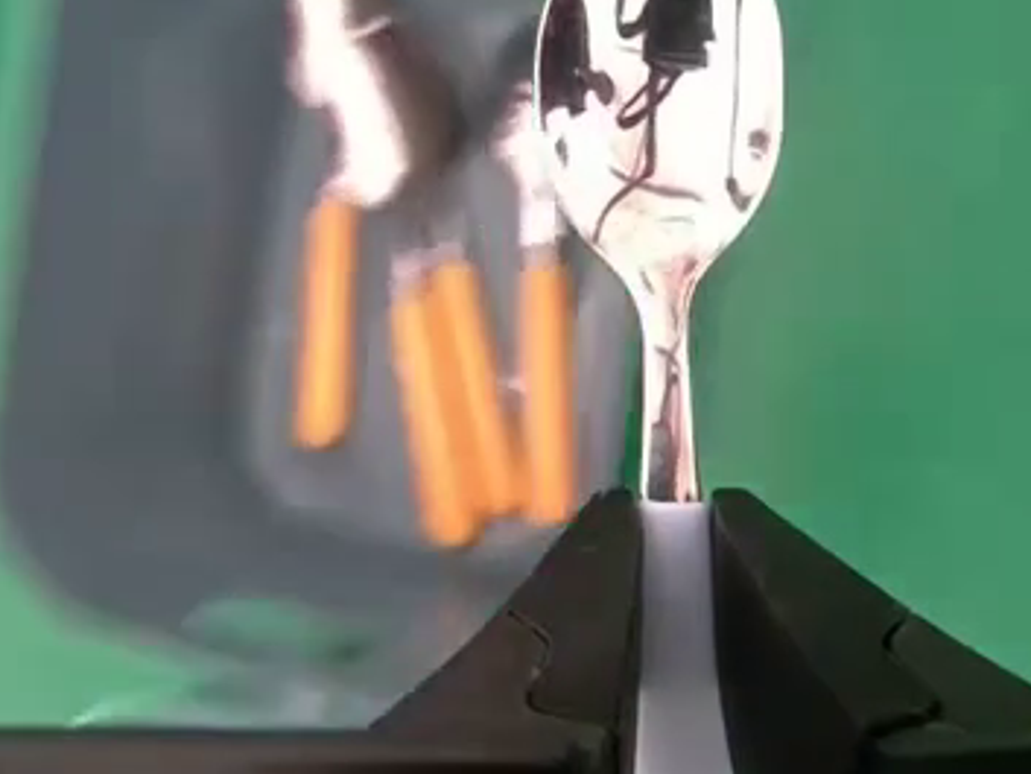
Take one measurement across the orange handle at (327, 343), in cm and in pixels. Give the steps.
Real size ≈ 9.8 cm
Opposite edges: (321, 449), (337, 198)
Size in pixels = √((337 − 321)² + (449 − 198)²) = 252 px
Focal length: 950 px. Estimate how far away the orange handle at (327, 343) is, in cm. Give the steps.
Depth = focal length × real size ÷ size in pixels = 950 × 9.8 ÷ 252 = 36.9 cm
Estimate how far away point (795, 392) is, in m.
0.335
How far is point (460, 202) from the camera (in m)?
0.359
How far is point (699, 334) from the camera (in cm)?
34.3
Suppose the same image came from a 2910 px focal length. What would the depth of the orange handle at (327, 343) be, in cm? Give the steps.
Depth = focal length × real size ÷ size in pixels = 2910 × 9.8 ÷ 252 = 113.2 cm
